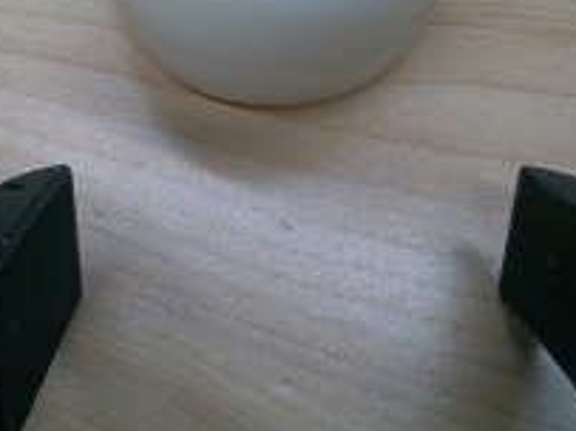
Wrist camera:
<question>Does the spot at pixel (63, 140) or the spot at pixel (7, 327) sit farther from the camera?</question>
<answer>The spot at pixel (63, 140) sits farther back.</answer>
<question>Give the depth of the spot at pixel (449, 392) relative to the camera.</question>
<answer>Its depth is about 10.2 centimetres.</answer>
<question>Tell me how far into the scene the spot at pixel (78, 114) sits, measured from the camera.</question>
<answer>Looks like 11.8 centimetres.</answer>
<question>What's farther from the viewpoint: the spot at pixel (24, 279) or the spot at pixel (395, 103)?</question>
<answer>I think the spot at pixel (395, 103).</answer>
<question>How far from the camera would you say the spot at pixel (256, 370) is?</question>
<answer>10.1 centimetres from the camera.</answer>
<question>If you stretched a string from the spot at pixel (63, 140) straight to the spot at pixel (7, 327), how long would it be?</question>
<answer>It comes to 5.8 centimetres.</answer>
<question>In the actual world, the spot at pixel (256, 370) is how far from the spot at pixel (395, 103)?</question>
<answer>Close to 5.9 centimetres.</answer>
